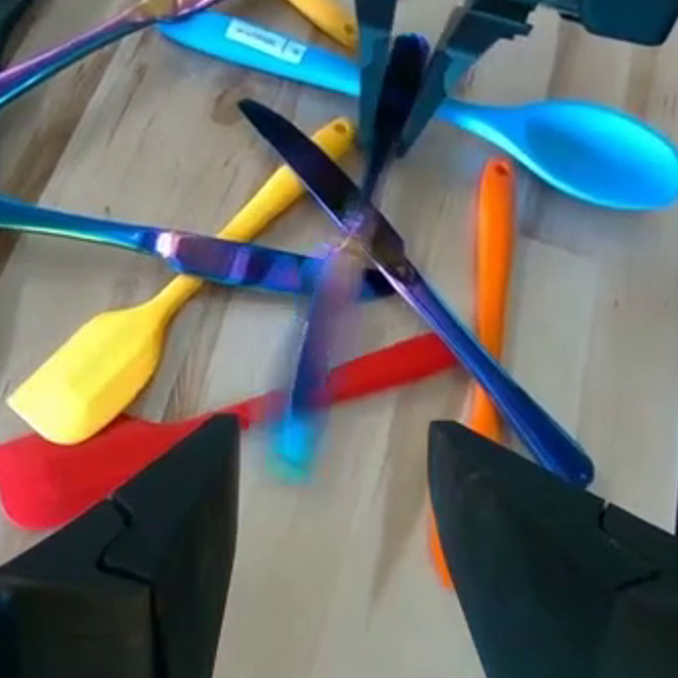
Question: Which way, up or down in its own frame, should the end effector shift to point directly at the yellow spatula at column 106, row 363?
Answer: Down.

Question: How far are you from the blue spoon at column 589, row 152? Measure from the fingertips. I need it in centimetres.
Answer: About 28.7 centimetres.

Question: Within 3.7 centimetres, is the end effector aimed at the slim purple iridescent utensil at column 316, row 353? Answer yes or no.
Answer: No.

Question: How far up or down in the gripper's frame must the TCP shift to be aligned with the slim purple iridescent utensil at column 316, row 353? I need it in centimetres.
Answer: Down: 4.9 centimetres.

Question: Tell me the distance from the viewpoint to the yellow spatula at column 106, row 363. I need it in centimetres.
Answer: About 27.2 centimetres.

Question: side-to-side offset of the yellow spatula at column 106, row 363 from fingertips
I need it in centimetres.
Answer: Left: 7.9 centimetres.

